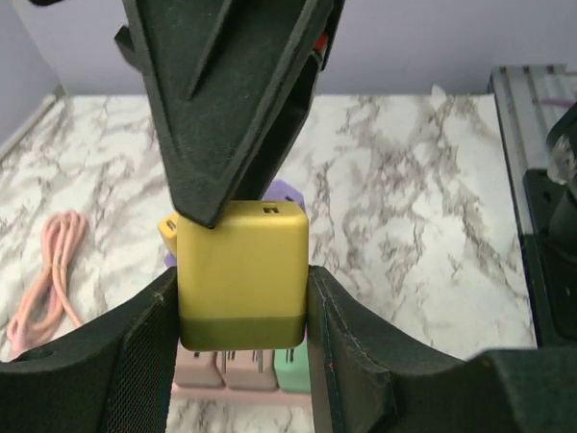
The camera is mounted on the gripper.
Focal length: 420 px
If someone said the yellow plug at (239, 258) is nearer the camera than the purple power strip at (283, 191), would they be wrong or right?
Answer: right
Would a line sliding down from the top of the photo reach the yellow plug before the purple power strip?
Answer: no
